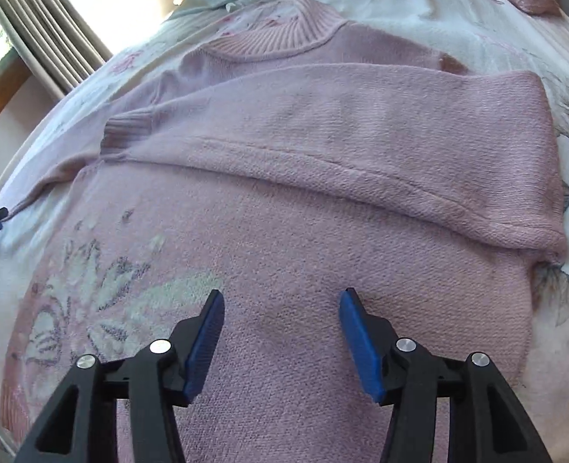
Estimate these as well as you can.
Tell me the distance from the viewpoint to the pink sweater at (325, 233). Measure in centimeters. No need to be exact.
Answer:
14 centimetres
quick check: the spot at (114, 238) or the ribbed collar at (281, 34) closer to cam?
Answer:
the spot at (114, 238)
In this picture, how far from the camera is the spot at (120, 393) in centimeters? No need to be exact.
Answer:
6 centimetres
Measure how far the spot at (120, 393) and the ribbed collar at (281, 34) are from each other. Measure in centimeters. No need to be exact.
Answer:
33 centimetres
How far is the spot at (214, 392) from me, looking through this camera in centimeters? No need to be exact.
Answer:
12 centimetres
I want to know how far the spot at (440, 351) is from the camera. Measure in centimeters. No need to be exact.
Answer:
10 centimetres
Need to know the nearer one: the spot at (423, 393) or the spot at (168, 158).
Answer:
the spot at (423, 393)
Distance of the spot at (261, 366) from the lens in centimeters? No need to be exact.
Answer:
12 centimetres
